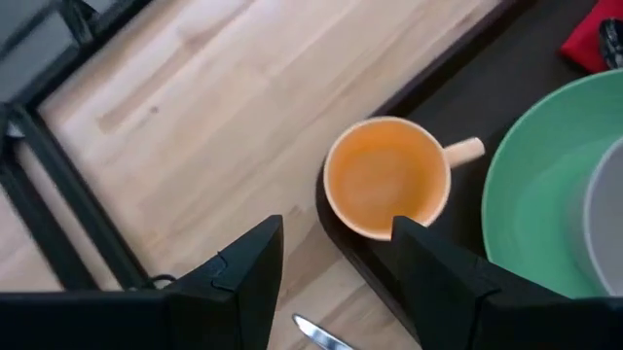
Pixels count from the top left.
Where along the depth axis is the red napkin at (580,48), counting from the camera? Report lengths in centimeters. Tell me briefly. 28.4 cm.
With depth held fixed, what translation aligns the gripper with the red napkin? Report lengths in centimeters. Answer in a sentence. I'd say 23.2 cm to the right and 7.0 cm up.
